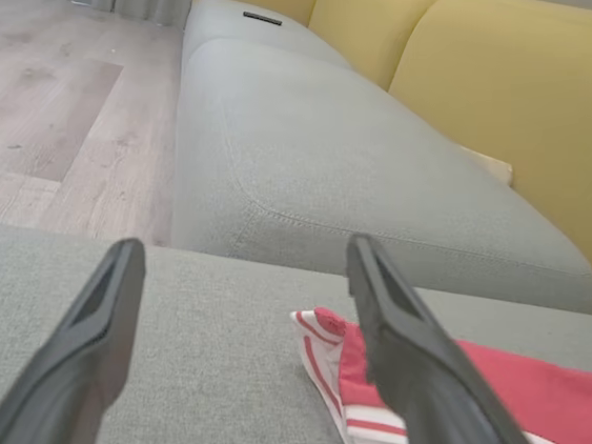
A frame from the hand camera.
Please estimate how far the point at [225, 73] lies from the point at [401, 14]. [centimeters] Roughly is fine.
~83 cm
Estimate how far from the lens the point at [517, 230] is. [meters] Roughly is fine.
~0.74 m
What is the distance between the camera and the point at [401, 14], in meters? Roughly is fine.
~1.68 m
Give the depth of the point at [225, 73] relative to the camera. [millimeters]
~1098 mm
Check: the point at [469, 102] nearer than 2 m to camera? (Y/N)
Y
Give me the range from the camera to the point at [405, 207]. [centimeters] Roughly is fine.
~68 cm
